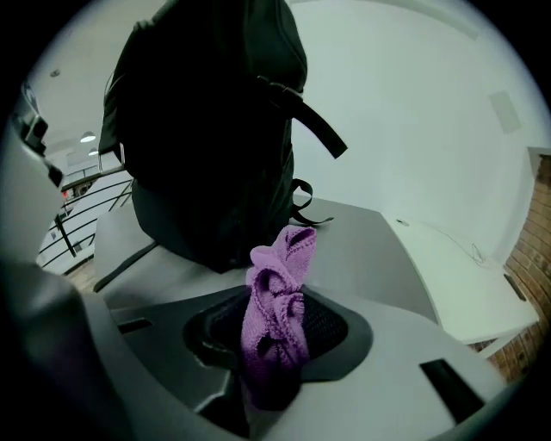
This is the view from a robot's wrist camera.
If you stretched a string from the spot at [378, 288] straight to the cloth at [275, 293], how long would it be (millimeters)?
211 mm

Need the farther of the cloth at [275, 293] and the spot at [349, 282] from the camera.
the spot at [349, 282]

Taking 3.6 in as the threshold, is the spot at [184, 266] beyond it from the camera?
yes

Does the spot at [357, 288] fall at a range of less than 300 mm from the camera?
yes

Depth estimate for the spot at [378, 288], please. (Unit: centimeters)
18.0 cm

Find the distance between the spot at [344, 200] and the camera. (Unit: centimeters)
60.2 cm

